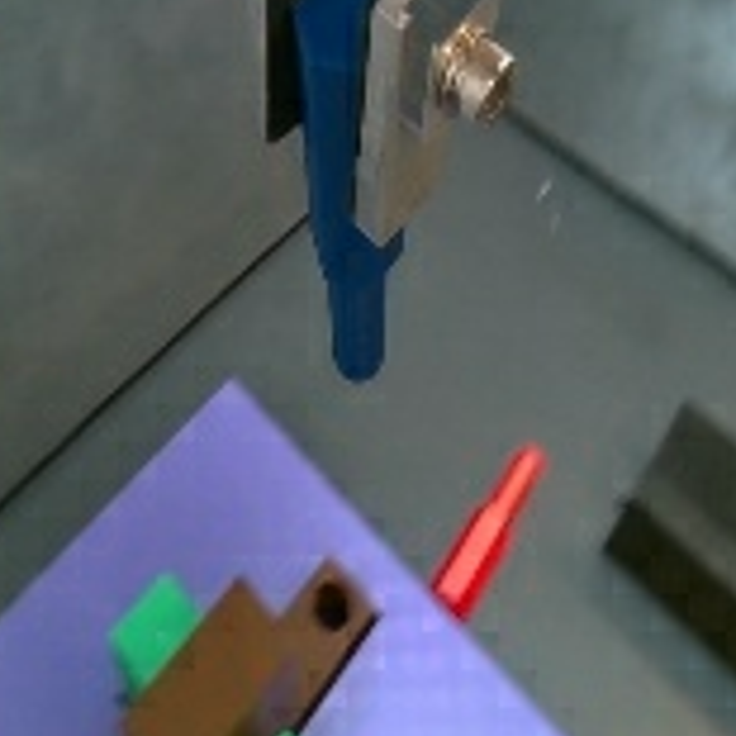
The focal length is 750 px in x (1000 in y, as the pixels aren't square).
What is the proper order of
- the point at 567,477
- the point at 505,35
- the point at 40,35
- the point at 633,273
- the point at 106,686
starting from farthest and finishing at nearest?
the point at 505,35, the point at 633,273, the point at 567,477, the point at 40,35, the point at 106,686

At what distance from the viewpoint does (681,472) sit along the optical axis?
0.488 m

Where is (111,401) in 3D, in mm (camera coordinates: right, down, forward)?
(-168, 17, 477)

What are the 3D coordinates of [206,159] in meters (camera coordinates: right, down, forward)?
(-0.114, -0.110, 0.510)

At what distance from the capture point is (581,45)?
0.637 m

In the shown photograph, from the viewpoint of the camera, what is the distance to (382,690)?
35.7 cm

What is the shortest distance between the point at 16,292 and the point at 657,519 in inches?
15.00

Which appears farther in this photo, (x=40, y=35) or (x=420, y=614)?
(x=40, y=35)

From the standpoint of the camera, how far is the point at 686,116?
23.90 inches

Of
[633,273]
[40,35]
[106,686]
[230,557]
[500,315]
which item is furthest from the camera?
[633,273]

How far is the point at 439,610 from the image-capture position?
0.380 m

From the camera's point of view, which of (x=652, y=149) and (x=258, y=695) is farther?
(x=652, y=149)

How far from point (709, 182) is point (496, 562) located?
1.019 ft

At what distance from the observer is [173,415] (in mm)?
478

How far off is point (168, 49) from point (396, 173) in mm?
409

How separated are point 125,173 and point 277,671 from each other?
293 millimetres

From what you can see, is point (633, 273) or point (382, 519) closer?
point (382, 519)

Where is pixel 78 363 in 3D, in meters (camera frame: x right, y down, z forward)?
(-0.182, -0.002, 0.454)

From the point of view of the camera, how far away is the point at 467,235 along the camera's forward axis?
1.935 feet

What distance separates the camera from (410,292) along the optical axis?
1.819ft

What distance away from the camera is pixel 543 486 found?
19.20 inches

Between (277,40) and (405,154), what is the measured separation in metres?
0.030

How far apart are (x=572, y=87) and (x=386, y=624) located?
16.41 inches
